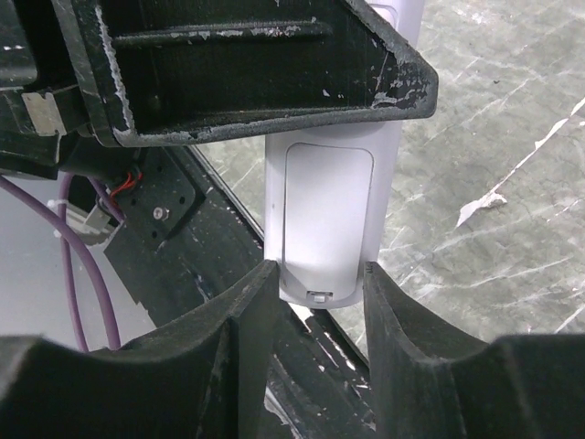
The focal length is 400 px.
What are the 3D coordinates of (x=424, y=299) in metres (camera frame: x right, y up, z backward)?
(0.083, -0.050, -0.243)

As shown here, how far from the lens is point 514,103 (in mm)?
227

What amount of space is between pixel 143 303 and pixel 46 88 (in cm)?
29.0

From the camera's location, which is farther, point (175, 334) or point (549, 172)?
point (549, 172)

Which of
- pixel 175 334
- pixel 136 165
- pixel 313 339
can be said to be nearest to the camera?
pixel 175 334

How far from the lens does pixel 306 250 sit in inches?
5.52

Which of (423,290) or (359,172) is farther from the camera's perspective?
(423,290)

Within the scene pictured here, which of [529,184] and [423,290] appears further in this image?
[423,290]

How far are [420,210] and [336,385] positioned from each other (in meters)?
0.130

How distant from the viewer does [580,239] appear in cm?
20.3

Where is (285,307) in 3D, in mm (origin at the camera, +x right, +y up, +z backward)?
(-4, -64, -291)

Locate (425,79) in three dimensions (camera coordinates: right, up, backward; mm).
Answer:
(35, 37, -102)

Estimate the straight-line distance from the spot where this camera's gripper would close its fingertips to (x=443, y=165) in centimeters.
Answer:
13.9

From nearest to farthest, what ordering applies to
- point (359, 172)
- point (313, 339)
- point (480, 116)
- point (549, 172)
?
point (359, 172), point (549, 172), point (480, 116), point (313, 339)

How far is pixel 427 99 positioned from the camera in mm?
104

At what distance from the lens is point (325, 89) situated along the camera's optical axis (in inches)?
4.09

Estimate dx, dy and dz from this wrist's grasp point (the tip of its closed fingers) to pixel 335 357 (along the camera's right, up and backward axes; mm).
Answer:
(20, -75, -118)

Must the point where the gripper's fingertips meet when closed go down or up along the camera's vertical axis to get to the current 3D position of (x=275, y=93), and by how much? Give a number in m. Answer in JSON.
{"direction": "up", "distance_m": 0.051}

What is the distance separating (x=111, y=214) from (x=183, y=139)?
316 millimetres

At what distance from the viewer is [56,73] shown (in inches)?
3.71

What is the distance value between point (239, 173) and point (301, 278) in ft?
0.629

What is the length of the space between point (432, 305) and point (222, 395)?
0.631 feet

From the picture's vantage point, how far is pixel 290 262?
0.144 meters

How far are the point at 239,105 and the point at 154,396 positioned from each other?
0.075 m

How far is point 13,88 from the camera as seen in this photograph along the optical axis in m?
0.091

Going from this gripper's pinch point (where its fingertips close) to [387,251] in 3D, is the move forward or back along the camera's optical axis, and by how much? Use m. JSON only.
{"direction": "forward", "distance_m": 0.109}

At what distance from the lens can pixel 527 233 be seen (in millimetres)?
217
